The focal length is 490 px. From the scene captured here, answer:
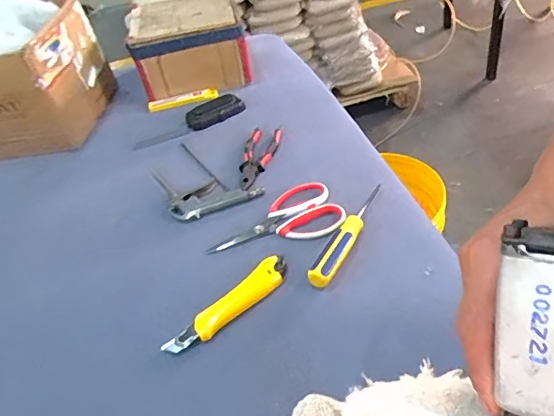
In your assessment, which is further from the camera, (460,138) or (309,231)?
(460,138)

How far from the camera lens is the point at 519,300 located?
23.0 centimetres

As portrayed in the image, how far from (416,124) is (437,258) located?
157.9cm

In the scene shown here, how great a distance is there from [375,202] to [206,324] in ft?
0.932

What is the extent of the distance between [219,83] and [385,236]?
0.516 m

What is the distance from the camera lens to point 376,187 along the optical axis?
709 mm

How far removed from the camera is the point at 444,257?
0.601 m

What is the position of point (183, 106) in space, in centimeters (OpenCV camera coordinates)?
(-18.3, -20.1, 97.4)

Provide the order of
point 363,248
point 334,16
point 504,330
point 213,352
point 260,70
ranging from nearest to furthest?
point 504,330, point 213,352, point 363,248, point 260,70, point 334,16

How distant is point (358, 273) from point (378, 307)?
0.049 meters

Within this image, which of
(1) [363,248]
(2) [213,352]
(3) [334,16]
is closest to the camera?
(2) [213,352]

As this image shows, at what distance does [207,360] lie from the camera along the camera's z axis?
0.543 m

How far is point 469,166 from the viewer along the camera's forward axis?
1.875 m

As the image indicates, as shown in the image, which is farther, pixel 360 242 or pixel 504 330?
pixel 360 242

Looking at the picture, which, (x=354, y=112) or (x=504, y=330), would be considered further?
(x=354, y=112)

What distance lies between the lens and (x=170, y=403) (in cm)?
51.6

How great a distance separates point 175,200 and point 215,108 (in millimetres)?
245

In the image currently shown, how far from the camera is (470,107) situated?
2.112m

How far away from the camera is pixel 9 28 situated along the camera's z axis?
91.6 cm

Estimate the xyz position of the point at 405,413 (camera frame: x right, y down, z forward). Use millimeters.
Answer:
(79, 126, 303)

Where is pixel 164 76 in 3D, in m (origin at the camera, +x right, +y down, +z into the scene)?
(-0.215, -0.254, 0.950)

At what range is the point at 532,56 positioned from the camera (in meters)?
2.272

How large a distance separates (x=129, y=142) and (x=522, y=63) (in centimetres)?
200.2
